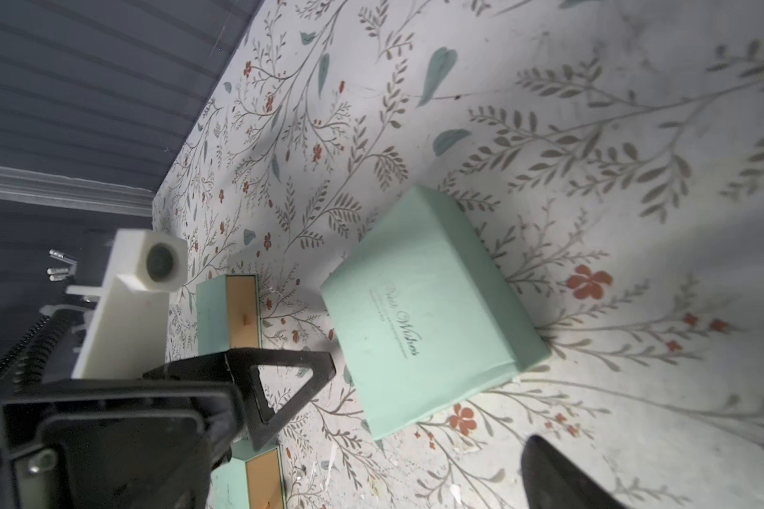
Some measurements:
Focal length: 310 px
**Which sideways direction, left or right, would not bring the gripper nearer to the tan insert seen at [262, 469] as the camera sees it?**
Right.

**Is it true that the tan insert is anywhere but the right half of the image?**
Yes.

